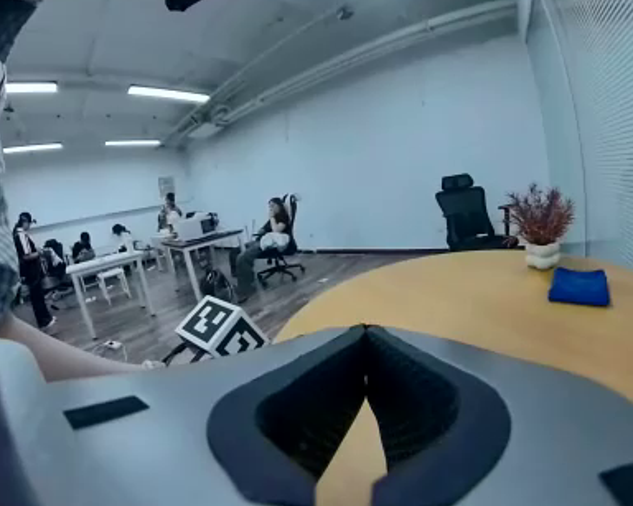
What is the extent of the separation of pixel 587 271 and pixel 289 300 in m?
2.42

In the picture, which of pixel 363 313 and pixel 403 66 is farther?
pixel 403 66

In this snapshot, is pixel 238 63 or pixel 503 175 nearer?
pixel 503 175

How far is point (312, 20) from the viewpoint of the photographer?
74.34 inches

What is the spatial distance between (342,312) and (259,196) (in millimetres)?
4425

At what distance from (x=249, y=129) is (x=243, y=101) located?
0.56m

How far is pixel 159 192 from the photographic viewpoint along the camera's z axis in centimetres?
556.0

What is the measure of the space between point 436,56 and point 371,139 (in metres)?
1.35

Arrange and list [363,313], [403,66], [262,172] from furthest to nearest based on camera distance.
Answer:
[262,172], [403,66], [363,313]

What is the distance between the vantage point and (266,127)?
4239 millimetres

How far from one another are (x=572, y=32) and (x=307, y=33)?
10.564 ft

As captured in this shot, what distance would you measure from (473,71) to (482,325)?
115.64 inches

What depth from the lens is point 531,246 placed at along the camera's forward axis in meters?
0.57

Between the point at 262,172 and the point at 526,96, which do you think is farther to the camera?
the point at 262,172

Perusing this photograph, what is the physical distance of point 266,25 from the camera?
2.68 m

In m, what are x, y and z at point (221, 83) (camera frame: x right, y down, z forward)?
(-1.988, -3.165, 4.089)

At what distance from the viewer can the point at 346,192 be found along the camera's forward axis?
11.401 ft

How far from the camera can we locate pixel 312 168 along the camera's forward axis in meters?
3.77

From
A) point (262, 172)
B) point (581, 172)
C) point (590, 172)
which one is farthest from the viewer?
point (262, 172)

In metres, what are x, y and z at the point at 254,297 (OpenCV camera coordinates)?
(-0.693, 0.502, 2.841)

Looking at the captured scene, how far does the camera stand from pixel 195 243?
9.298 ft

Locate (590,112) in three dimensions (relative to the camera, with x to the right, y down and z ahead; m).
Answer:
(1.374, -0.665, 0.639)

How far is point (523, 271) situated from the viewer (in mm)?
597
